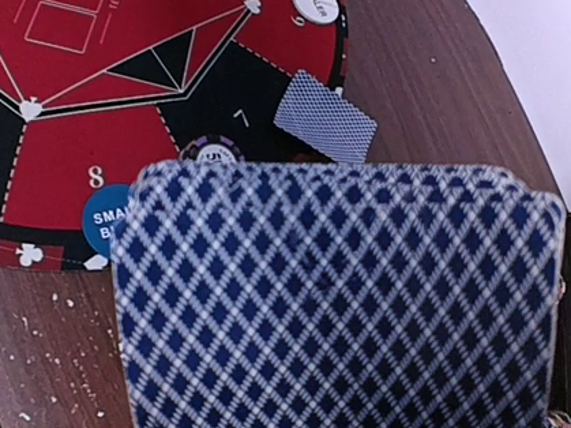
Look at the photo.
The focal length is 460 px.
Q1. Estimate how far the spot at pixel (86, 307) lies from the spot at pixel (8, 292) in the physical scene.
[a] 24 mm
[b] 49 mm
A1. b

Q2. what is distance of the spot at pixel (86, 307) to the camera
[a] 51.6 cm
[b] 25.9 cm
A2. b

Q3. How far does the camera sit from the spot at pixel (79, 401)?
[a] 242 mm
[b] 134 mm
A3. a

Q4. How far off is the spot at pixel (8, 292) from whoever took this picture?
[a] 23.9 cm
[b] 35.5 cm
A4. a

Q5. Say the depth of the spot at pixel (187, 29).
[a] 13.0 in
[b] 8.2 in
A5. a

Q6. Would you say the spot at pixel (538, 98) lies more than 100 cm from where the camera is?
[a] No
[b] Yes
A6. a

